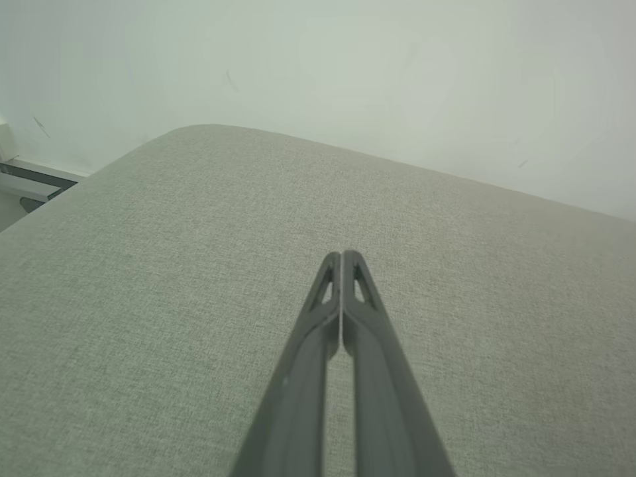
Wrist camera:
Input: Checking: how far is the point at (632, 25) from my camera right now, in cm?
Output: 46.4 cm
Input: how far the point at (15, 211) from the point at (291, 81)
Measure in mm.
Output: 708 mm
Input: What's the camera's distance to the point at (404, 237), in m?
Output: 0.306 m
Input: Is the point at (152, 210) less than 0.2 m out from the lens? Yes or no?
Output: No
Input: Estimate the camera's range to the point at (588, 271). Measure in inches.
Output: 12.0 in
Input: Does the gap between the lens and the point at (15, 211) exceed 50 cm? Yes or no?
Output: Yes
